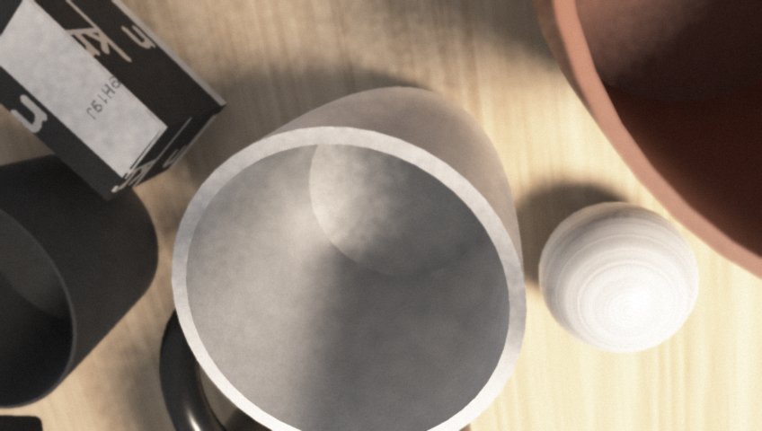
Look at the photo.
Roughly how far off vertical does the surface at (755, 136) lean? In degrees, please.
about 2 degrees
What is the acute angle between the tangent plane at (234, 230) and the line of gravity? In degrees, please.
about 1 degree
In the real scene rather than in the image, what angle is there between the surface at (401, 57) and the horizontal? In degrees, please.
about 0 degrees
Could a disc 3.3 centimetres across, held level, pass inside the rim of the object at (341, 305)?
yep
